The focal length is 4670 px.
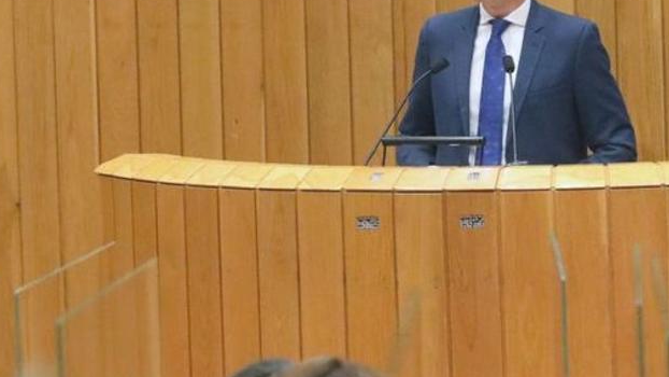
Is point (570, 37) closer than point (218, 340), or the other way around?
point (218, 340)

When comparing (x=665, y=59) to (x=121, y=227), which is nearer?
(x=121, y=227)

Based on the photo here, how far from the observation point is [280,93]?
1351 centimetres

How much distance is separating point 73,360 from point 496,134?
5642 mm

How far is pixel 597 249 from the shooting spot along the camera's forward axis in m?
10.1

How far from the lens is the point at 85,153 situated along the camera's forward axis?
13716 millimetres

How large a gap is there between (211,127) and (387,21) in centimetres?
63

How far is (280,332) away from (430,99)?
2.26 metres

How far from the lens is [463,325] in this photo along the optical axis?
396 inches

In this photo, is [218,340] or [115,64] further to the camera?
[115,64]

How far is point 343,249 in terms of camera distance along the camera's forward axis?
10.2m

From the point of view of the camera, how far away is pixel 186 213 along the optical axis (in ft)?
34.5

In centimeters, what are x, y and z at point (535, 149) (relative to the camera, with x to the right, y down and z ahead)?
(52, -10, 1217)

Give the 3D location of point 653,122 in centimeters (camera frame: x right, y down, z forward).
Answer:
(90, -19, 1319)

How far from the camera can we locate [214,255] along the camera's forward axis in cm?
1038

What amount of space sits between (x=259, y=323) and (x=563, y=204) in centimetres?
73

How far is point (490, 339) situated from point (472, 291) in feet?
0.39

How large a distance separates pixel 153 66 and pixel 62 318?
7.37 meters

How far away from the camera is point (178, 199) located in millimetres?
10569

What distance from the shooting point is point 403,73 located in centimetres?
1333

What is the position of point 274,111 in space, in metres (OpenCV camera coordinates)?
(-0.17, -0.22, 13.51)
